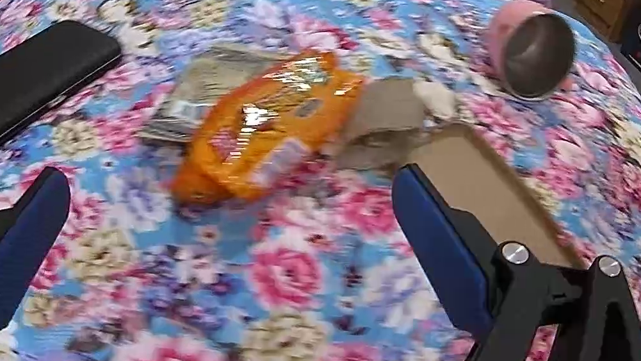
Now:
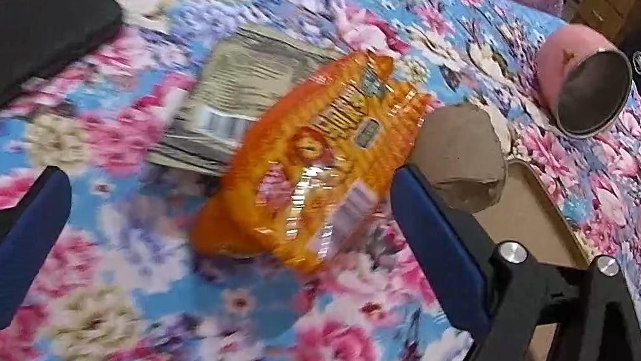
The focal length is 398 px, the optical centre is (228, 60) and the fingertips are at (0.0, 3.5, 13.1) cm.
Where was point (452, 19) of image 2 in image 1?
[402, 17]
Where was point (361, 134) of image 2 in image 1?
[302, 109]
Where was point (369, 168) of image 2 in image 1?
[306, 130]
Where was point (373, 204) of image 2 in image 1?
[306, 154]
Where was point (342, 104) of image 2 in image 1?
[288, 89]
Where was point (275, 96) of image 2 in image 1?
[233, 88]
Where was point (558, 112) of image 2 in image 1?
[507, 80]
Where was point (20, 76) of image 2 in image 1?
[46, 96]
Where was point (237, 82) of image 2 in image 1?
[205, 82]
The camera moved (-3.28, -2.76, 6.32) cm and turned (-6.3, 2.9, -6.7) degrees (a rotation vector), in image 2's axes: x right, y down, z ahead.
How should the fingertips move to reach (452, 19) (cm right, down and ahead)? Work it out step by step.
Same point in image 1: (402, 17)
Lens distortion: too large to triangulate
Depth ~ 29.4 cm
Right of the camera ~ 18.8 cm
Down from the camera ~ -3.4 cm
Offset = (right, down, depth) - fingertips = (18.8, -3.4, 29.4) - (0.0, 3.5, 13.1) = (18.8, -6.9, 16.3) cm
Is that point where the fingertips would close? no
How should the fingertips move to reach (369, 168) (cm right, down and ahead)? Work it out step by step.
Same point in image 1: (306, 130)
Lens distortion: too large to triangulate
Depth ~ 15.9 cm
Right of the camera ~ 6.1 cm
Down from the camera ~ 4.7 cm
Offset = (right, down, depth) - fingertips = (6.1, 4.7, 15.9) - (0.0, 3.5, 13.1) = (6.1, 1.2, 2.8) cm
Is that point where the fingertips would close? no
